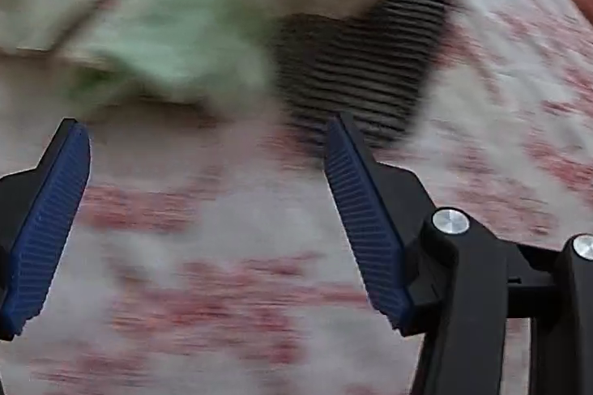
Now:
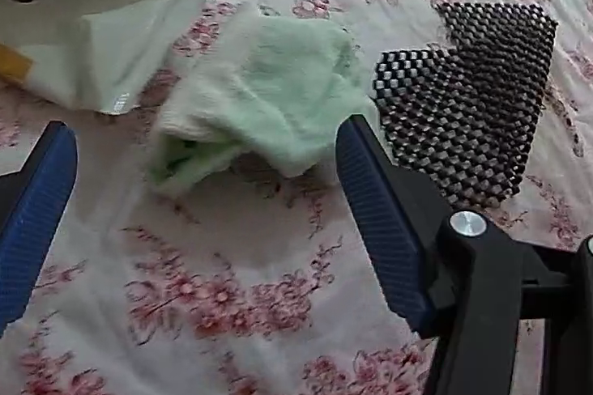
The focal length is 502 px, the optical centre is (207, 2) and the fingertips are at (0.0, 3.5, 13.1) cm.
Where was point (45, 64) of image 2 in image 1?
out of view
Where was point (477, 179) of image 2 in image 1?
[370, 119]
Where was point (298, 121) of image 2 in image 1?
[180, 57]
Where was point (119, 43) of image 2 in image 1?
[55, 6]
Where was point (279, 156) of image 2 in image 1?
[159, 82]
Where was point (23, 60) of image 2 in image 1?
out of view
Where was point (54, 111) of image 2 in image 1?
[8, 62]
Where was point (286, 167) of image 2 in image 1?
[166, 90]
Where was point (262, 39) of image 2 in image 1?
out of view
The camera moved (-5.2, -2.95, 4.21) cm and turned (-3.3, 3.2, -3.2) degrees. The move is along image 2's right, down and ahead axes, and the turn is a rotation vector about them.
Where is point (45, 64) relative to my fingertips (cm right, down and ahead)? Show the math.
Same point in image 1: out of view, so can't triangulate
Depth ≈ 16.8 cm
Right of the camera ≈ -5.7 cm
Down from the camera ≈ 2.2 cm
From the fingertips = (right, down, depth) − fingertips = (-5.7, 2.2, 16.8) − (0.0, 3.5, 13.1) = (-5.7, -1.3, 3.7) cm
If I closed now, would that point be between the fingertips? no
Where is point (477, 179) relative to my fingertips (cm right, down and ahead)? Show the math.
Same point in image 1: (370, 119)
Lens distortion: too large to triangulate
Depth ≈ 17.3 cm
Right of the camera ≈ 11.0 cm
Down from the camera ≈ 7.2 cm
From the fingertips = (right, down, depth) − fingertips = (11.0, 7.2, 17.3) − (0.0, 3.5, 13.1) = (11.0, 3.7, 4.2) cm
If I closed now, would that point be between the fingertips? no
